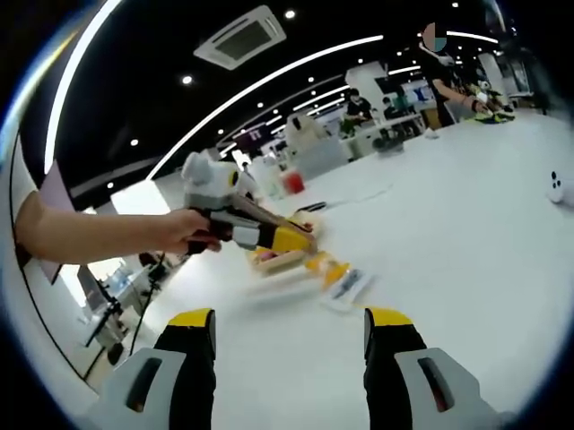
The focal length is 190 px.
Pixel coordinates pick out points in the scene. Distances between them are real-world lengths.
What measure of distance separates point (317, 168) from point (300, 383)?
64.83 inches

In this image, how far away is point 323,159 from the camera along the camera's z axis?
63.15 inches

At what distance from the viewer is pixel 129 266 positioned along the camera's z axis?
320.1 centimetres

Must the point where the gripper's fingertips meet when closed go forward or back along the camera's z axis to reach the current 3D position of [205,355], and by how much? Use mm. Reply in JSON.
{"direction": "back", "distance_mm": 62}

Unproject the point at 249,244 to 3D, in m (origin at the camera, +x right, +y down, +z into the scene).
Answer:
(-0.051, 0.027, 0.233)

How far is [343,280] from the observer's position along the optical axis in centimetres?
25.4

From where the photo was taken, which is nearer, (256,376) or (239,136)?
(256,376)

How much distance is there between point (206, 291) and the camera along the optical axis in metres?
0.454

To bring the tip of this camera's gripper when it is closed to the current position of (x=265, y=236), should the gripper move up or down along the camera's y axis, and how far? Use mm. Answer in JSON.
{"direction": "up", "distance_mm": 38}

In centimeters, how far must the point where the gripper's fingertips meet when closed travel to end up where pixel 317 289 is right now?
16.2

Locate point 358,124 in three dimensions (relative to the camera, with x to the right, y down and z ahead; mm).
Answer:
(1267, -1844, 3063)

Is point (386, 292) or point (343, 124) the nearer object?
point (386, 292)

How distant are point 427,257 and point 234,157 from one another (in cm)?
440.7

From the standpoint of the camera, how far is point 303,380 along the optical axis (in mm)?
150

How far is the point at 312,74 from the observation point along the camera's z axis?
13.227 feet

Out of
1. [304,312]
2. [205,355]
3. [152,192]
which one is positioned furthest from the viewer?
[152,192]

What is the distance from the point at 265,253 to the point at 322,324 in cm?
24.0

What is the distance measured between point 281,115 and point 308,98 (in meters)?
0.985

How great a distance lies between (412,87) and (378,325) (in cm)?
597.2

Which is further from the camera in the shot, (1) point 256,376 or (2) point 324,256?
(2) point 324,256

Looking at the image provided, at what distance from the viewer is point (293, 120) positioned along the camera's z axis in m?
2.175

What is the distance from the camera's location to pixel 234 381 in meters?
0.175

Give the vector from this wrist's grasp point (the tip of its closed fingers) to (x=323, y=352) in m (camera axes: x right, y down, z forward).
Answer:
(0.025, 0.091, 0.047)

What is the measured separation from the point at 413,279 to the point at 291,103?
593.1cm

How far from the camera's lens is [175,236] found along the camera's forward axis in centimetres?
24.0

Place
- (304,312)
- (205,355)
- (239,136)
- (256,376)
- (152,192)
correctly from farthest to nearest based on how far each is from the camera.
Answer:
(152,192) > (239,136) > (304,312) > (256,376) > (205,355)

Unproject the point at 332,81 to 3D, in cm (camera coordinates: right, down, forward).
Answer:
(128.7, -434.8, 460.1)
